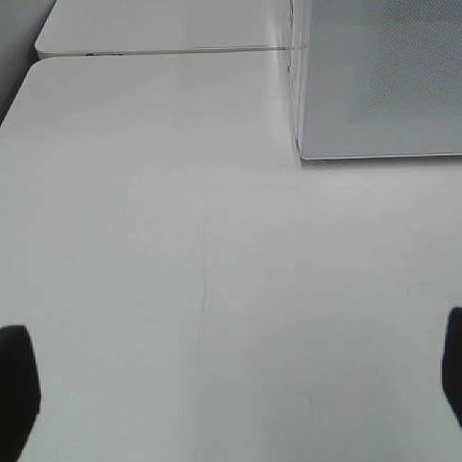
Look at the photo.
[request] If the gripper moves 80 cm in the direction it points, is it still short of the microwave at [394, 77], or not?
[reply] No
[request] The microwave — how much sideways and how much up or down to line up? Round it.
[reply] 14 cm right; 3 cm up
